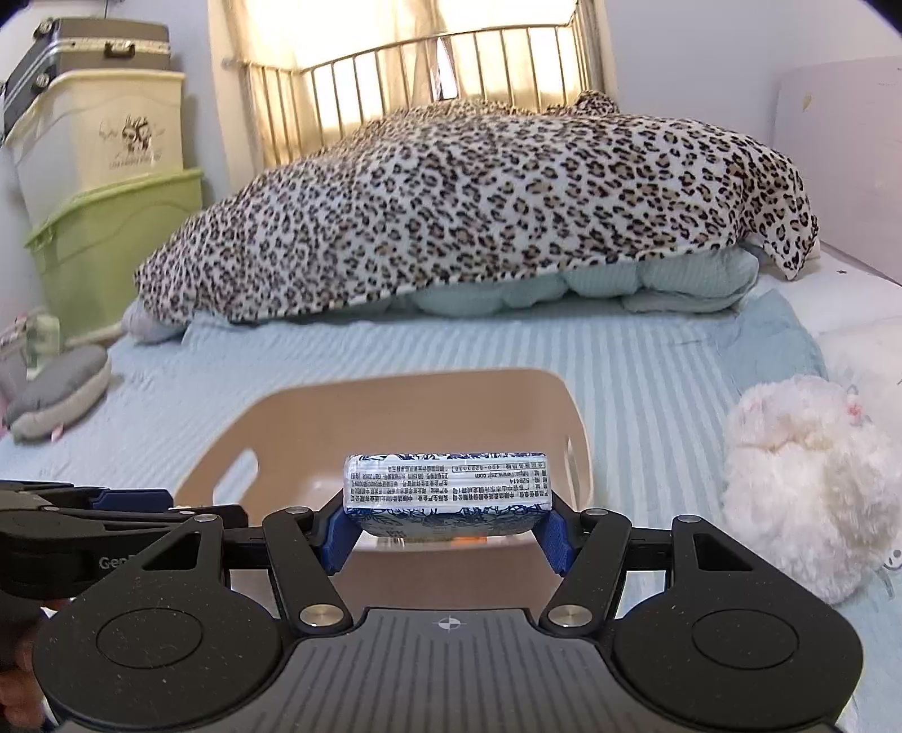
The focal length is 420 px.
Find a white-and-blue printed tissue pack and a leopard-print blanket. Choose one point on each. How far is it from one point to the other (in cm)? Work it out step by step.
White-and-blue printed tissue pack: pixel (446, 490), depth ≈ 10.9 cm
Leopard-print blanket: pixel (479, 208), depth ≈ 64.9 cm
Difference across the image ≈ 33.8 cm
Depth difference = 64.9 - 10.9 = 54.0 cm
Distance = √(difference across the image² + depth difference²) = √(33.8² + 54.0²) = 63.7 cm
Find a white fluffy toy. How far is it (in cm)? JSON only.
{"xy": [800, 478], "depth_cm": 22.3}
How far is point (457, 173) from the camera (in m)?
0.647
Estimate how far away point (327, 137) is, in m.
1.761
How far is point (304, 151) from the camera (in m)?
1.743
